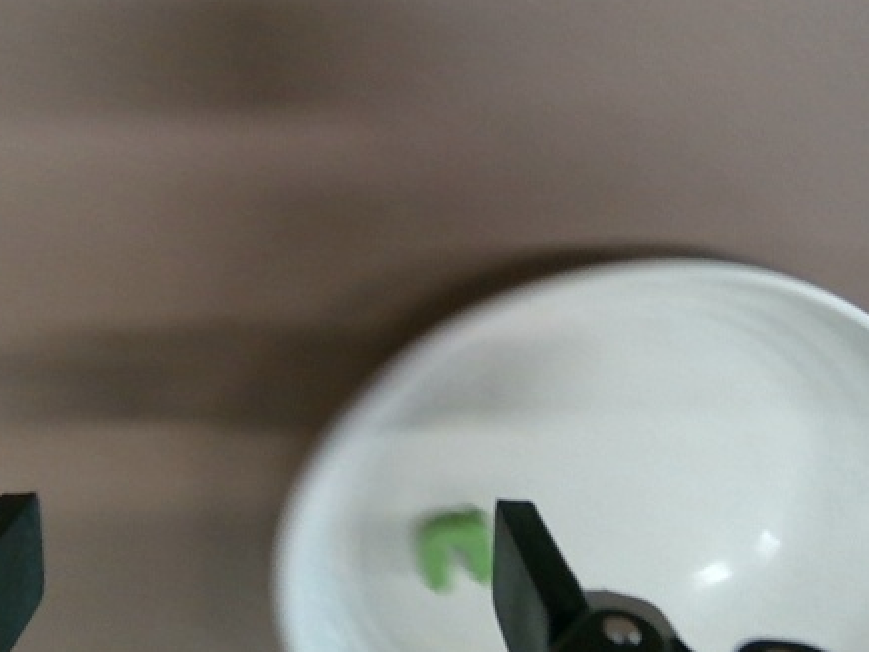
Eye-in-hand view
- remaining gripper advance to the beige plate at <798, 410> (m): 0.06
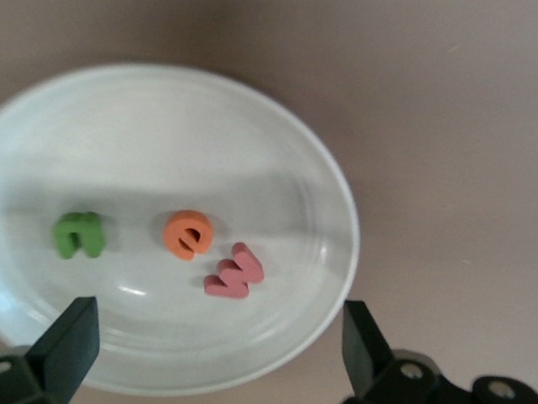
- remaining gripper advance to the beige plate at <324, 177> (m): 0.04
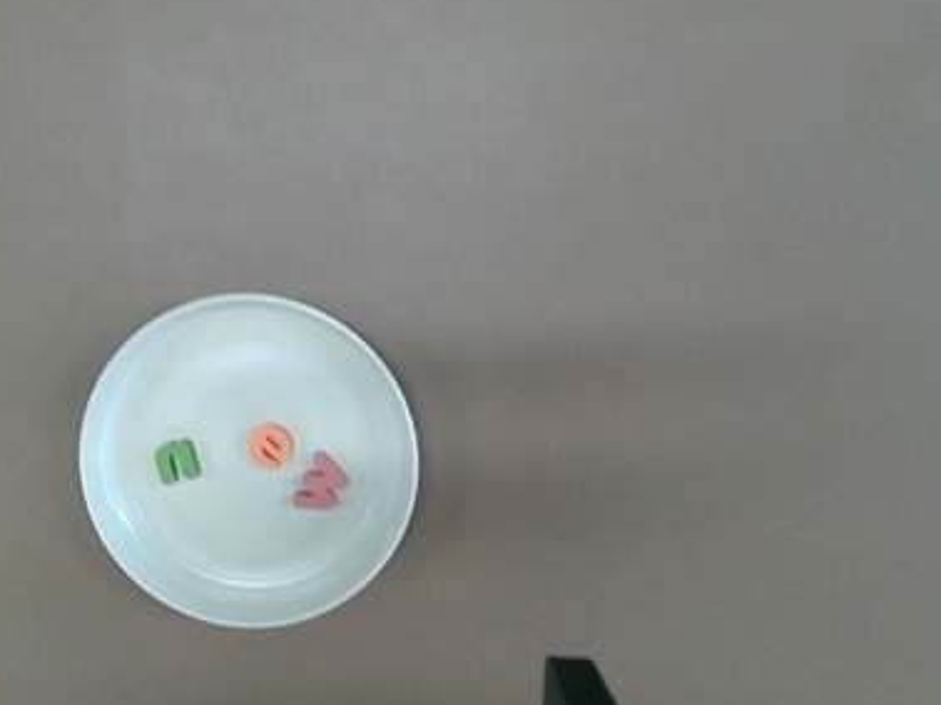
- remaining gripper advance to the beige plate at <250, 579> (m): 0.41
